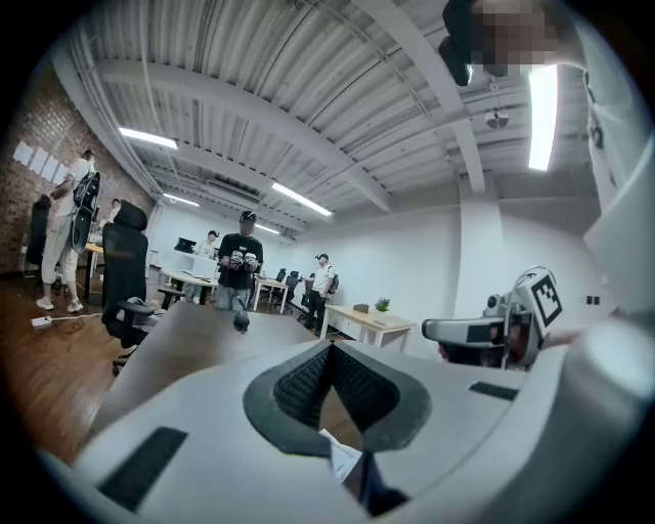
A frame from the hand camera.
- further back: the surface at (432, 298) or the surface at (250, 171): The surface at (250, 171).
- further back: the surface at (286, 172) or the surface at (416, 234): The surface at (286, 172).
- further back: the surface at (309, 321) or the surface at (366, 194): The surface at (309, 321).
